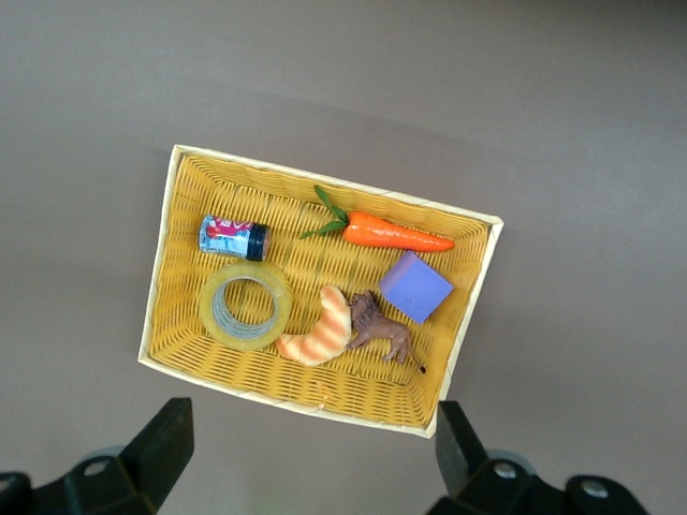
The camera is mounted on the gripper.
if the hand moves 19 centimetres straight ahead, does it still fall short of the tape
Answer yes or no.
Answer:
yes
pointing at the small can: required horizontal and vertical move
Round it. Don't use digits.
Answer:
left: eleven centimetres, then up: four centimetres
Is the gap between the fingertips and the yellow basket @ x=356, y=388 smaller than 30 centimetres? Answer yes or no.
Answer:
no
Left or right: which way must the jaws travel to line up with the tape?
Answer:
left
